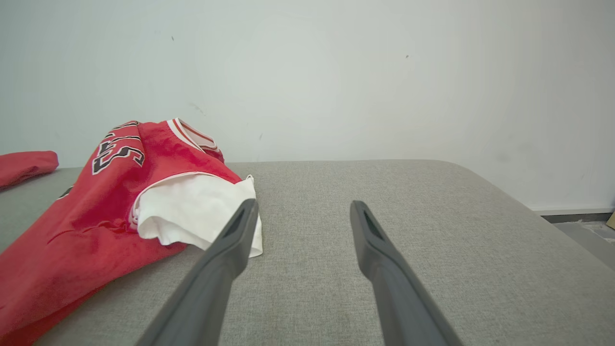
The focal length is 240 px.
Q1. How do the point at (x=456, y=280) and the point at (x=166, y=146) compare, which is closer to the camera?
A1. the point at (x=456, y=280)

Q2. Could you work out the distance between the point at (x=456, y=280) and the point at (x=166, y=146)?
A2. 35.2 centimetres

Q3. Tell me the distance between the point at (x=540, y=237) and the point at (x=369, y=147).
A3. 41.8 centimetres

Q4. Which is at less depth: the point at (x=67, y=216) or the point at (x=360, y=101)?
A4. the point at (x=67, y=216)

